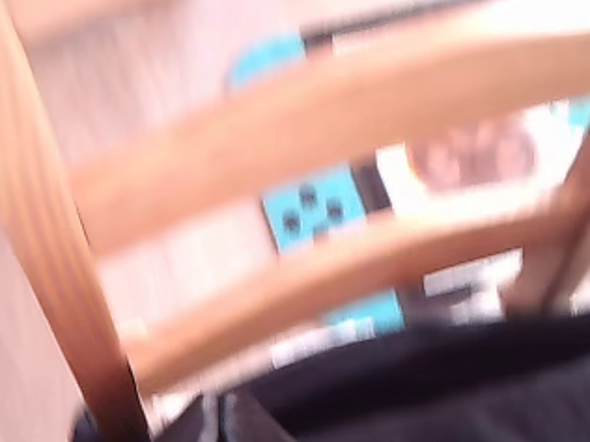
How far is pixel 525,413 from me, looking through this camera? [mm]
414 millimeters
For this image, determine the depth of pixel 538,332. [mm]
439 millimeters
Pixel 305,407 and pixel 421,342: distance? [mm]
67 millimeters
